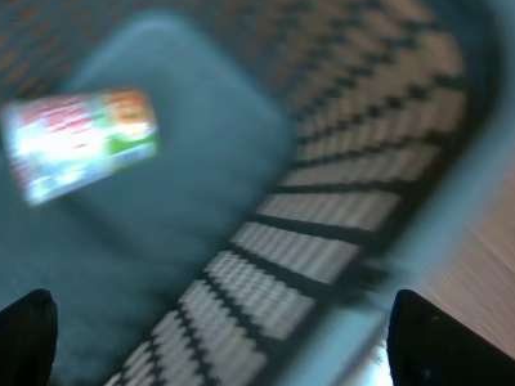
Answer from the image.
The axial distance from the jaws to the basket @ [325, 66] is 26.6 cm.
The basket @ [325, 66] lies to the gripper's right.
